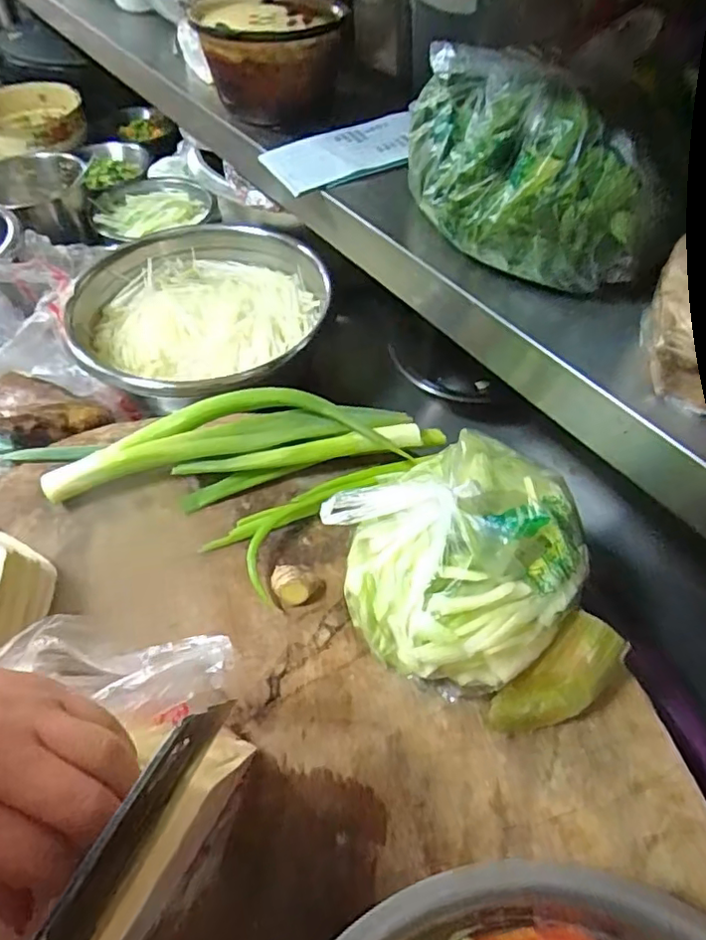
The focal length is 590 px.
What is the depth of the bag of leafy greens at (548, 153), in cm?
40.4
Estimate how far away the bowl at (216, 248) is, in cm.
62.5
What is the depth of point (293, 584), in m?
0.374
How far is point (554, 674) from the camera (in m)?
0.316
